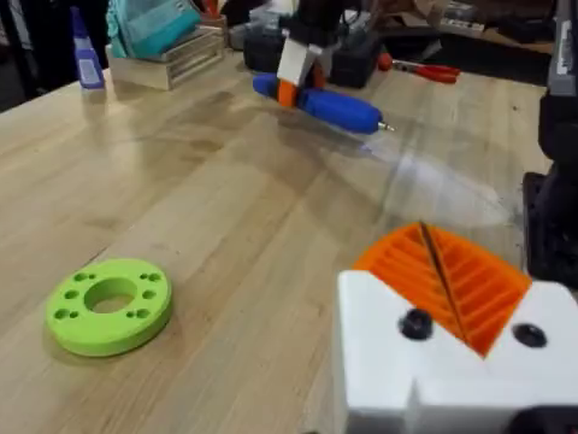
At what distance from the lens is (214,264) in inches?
16.11

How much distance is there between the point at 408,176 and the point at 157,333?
35.7 cm

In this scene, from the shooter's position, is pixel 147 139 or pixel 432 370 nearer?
pixel 432 370

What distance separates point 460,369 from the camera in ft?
0.316

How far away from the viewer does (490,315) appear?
11.9 centimetres

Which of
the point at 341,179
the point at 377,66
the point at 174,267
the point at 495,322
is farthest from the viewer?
the point at 377,66

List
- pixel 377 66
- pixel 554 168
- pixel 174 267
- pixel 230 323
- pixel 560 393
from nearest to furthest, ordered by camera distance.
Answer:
pixel 560 393, pixel 230 323, pixel 174 267, pixel 554 168, pixel 377 66

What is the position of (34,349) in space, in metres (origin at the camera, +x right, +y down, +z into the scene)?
(-0.186, 0.097, 0.334)

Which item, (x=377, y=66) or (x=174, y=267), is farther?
(x=377, y=66)

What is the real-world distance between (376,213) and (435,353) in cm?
39.1

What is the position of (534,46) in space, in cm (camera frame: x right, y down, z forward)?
(66.1, -46.0, 114.6)

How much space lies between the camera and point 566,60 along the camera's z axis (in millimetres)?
379

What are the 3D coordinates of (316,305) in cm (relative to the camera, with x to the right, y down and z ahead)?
(2.4, 7.6, 37.4)

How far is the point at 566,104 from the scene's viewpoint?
386 millimetres

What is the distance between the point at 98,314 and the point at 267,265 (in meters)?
0.147

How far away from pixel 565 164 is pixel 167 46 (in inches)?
23.63

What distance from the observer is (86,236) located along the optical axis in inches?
17.12

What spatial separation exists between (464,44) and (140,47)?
83.2 centimetres

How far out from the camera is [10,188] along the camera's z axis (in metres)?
0.495

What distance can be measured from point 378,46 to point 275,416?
2.421 ft

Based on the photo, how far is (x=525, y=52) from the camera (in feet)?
3.570

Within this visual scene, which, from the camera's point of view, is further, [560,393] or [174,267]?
[174,267]

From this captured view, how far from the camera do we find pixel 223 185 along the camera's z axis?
0.517 meters
